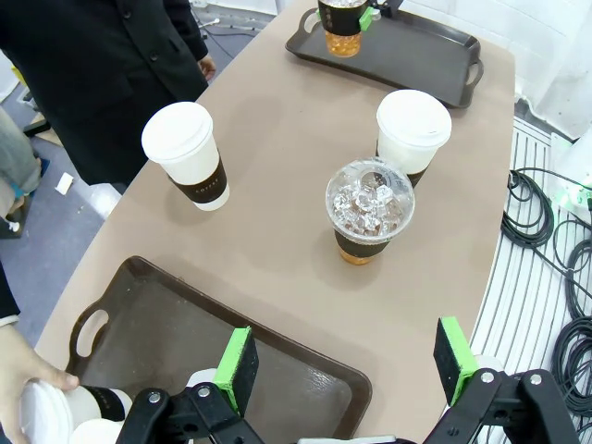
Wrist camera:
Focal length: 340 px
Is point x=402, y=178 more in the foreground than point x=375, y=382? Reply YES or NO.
YES.

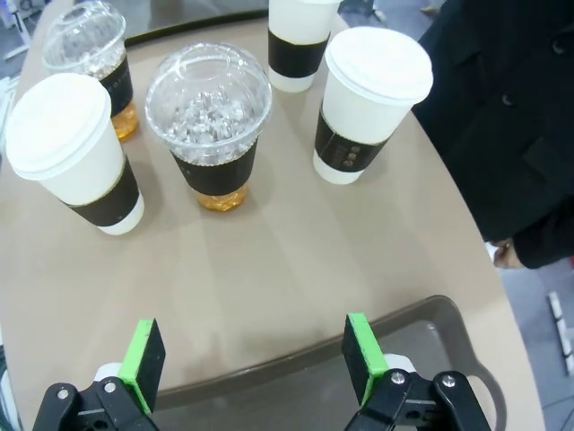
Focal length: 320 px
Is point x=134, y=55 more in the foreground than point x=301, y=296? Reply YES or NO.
NO.

